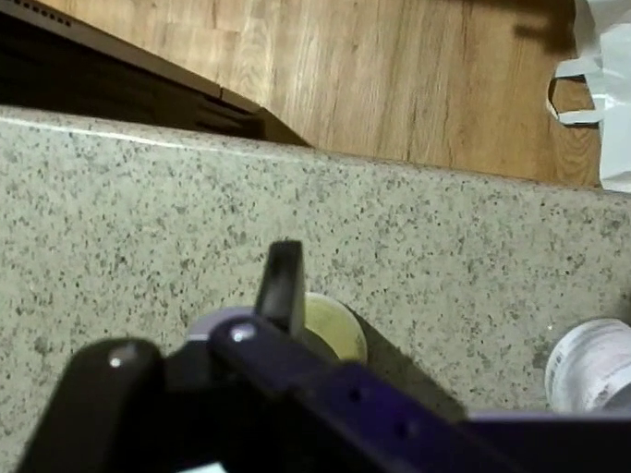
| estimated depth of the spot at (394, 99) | 129.6 cm |
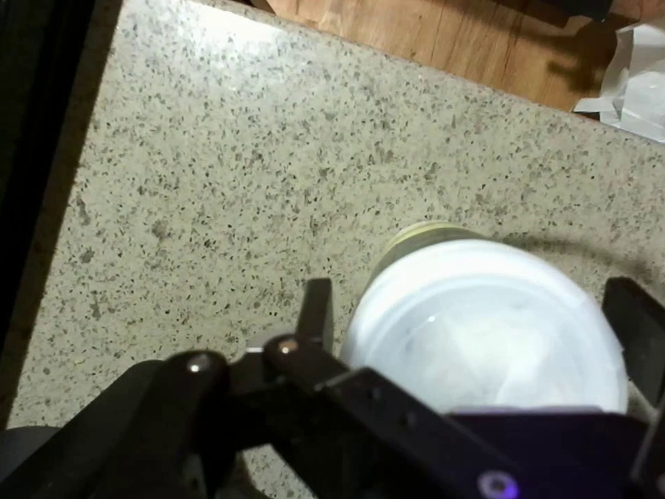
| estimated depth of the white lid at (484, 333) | 13.9 cm |
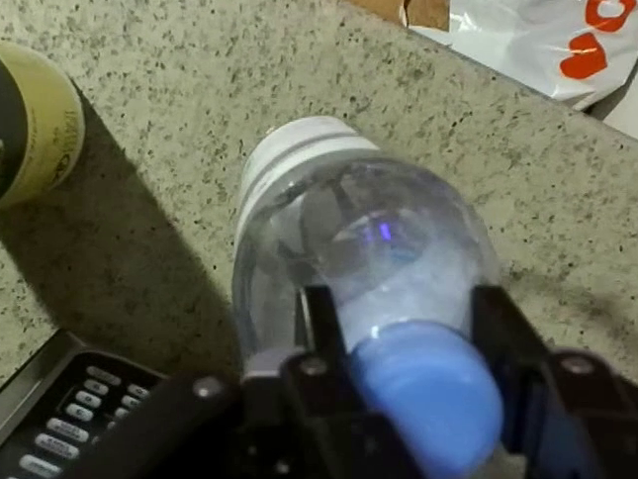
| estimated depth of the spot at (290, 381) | 12.2 cm |
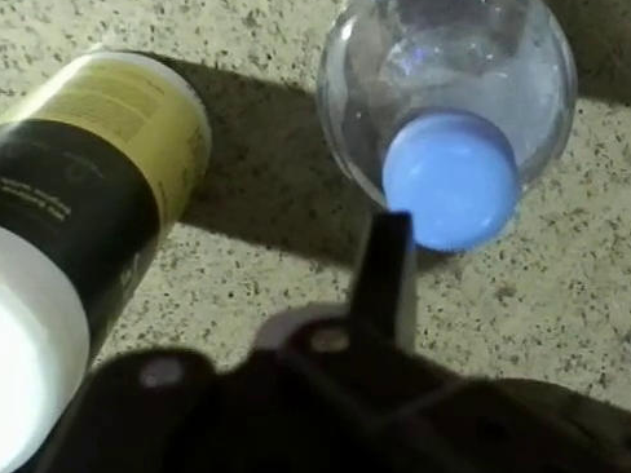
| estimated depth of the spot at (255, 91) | 47.8 cm |
